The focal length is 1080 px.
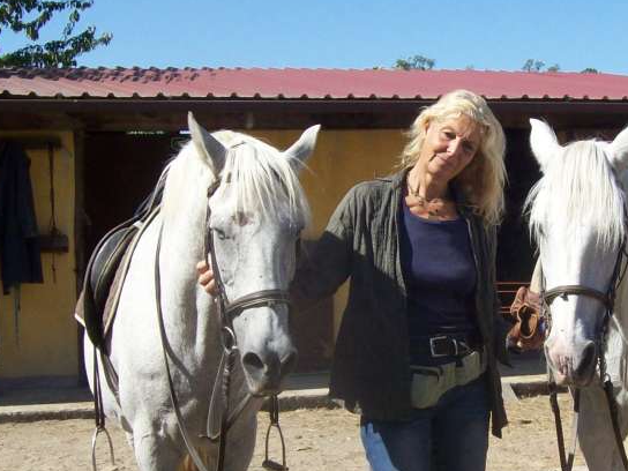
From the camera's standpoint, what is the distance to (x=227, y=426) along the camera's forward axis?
137 inches

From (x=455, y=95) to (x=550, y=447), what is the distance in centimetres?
486

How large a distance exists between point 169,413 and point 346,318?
2.50ft

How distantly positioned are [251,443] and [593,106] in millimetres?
7576

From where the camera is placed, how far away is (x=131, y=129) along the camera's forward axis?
10.8 metres

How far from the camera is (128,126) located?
10.7 meters

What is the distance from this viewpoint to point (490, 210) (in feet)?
10.4

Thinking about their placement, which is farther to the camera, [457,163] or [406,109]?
[406,109]

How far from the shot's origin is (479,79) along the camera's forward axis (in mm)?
13217

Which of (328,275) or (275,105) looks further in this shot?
(275,105)

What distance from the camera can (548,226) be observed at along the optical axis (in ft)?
10.0

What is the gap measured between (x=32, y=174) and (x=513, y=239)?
5.88 m

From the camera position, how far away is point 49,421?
28.8 feet

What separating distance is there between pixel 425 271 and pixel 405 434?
465mm

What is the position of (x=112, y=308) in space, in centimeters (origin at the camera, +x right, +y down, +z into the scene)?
(-71, 26, 390)

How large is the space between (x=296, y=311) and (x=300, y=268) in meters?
0.14

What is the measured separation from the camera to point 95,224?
13.9 m

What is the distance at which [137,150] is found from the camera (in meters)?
14.4

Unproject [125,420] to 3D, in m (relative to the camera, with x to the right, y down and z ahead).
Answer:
(-0.65, 0.65, 3.82)

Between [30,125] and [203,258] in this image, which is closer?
[203,258]

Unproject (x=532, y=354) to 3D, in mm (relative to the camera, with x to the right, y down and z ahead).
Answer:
(2387, 1302, 11558)
